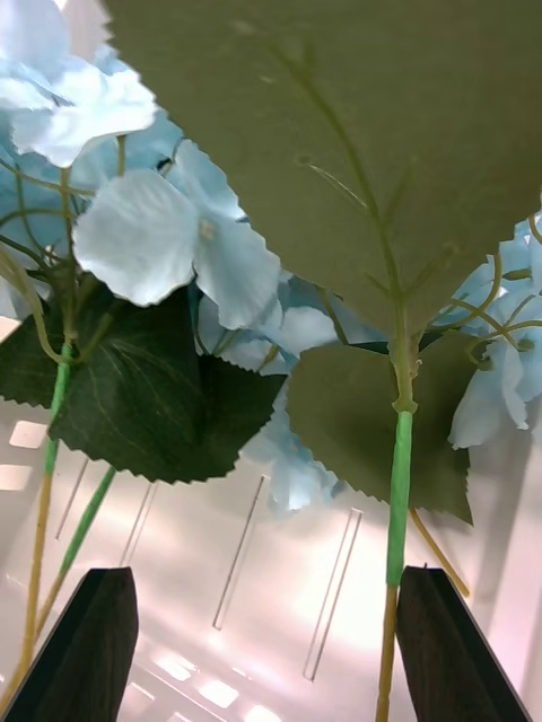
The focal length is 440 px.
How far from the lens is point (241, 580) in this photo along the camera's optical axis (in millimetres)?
212

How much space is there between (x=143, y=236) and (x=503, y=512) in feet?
0.550

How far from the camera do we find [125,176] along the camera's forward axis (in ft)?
0.415

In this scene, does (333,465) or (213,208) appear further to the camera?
(333,465)

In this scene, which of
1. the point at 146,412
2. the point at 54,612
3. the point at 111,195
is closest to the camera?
the point at 111,195

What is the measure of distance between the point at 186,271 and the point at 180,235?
0.037ft

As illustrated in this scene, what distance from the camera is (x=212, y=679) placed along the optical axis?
0.665ft

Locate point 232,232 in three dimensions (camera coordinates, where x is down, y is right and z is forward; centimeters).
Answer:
(-4.1, -1.2, 14.0)

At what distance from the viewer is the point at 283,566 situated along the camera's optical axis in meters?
0.207

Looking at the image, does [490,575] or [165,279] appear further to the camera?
[490,575]

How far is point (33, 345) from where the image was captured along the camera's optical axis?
19.0 cm

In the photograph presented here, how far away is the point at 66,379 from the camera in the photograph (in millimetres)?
153

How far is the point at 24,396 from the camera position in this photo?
0.190m

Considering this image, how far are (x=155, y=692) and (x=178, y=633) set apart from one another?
0.025 metres

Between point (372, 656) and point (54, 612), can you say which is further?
point (54, 612)

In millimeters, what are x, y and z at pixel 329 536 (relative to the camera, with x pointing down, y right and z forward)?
(81, 28, 204)

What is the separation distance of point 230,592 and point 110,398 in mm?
124

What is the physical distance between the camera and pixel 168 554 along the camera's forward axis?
0.227 m

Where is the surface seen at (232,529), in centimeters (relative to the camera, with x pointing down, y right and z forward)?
(8.4, -1.8, 22.0)

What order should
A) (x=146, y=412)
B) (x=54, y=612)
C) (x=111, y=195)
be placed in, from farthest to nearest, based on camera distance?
1. (x=54, y=612)
2. (x=146, y=412)
3. (x=111, y=195)

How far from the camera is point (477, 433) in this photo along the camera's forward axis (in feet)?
0.526

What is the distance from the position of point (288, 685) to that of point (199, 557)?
0.068m

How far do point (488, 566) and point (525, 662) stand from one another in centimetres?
3.4
